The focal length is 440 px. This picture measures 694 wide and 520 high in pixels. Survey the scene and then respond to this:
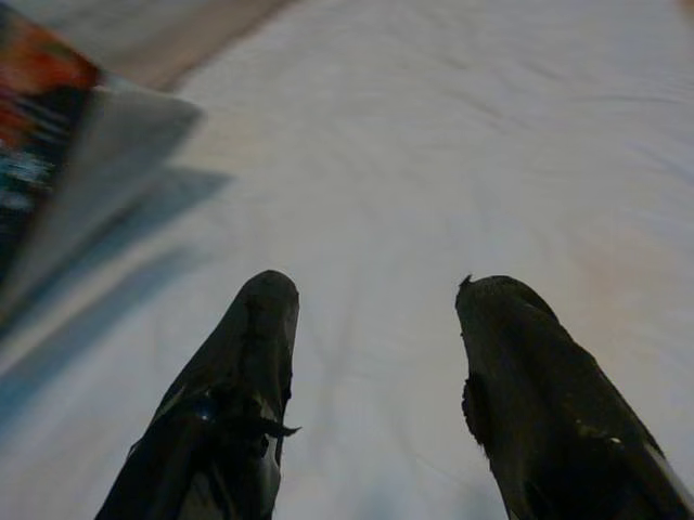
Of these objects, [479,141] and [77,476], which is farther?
[479,141]

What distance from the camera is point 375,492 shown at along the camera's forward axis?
0.223 meters

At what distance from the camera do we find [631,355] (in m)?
0.259

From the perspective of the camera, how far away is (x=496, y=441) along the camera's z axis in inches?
3.08

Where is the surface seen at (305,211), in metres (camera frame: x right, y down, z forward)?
(-0.036, -0.037, 0.392)

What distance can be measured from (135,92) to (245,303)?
1.151 ft

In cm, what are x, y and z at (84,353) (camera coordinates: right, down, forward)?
(-17.8, 6.9, 29.9)

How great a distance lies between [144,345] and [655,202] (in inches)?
15.90

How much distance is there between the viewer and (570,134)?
0.436 meters

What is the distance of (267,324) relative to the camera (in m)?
0.079

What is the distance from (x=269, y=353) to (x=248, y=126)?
48.8 cm

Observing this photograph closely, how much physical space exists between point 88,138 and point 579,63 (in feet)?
1.813

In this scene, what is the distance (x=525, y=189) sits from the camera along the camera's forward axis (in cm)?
38.3

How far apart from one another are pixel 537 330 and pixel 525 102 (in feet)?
1.599

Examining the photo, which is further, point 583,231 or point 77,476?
point 583,231

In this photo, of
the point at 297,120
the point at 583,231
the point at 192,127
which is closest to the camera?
the point at 583,231

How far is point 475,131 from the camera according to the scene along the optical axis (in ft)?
1.511

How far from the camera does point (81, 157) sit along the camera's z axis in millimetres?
338

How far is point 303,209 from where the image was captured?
1.297 ft

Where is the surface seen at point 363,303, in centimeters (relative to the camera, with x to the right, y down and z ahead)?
(1.3, 3.6, 31.0)

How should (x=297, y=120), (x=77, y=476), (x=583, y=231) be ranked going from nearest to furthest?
(x=77, y=476) → (x=583, y=231) → (x=297, y=120)

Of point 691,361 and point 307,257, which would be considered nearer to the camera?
point 691,361

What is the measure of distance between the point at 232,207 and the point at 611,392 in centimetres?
37.7
